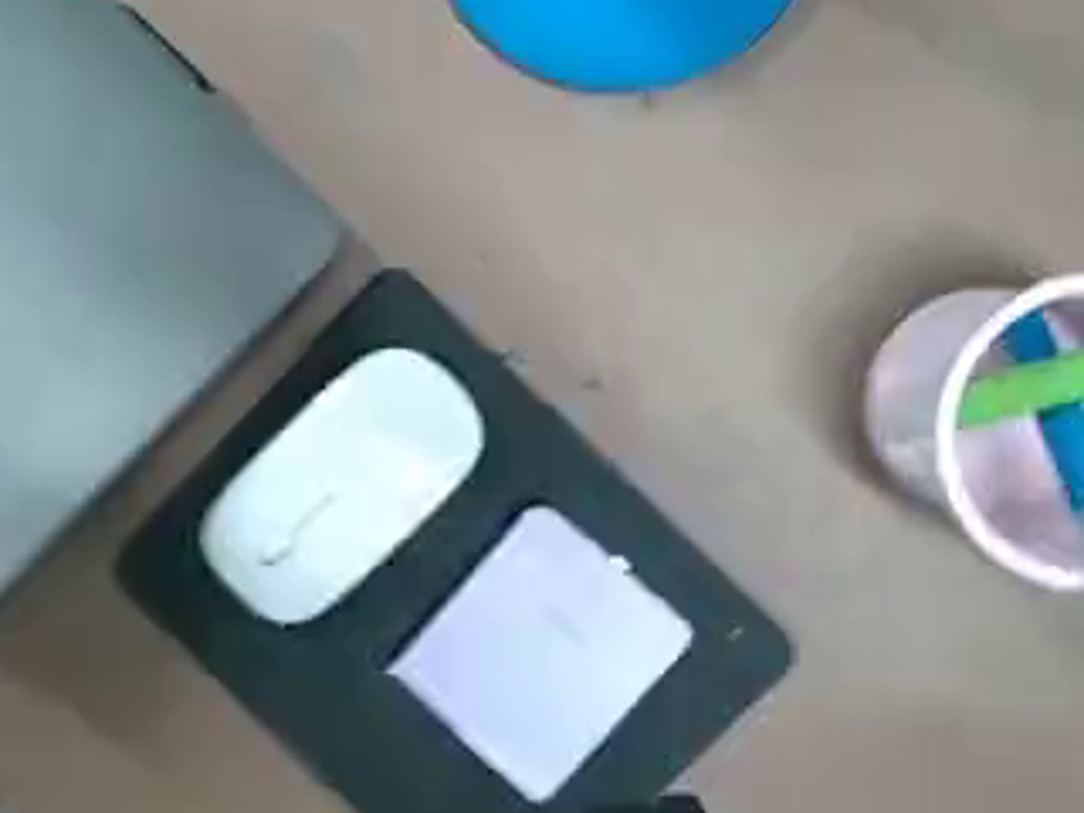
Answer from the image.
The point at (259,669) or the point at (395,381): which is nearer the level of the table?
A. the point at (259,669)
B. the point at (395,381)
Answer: A
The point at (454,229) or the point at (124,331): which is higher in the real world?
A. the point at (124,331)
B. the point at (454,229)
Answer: A
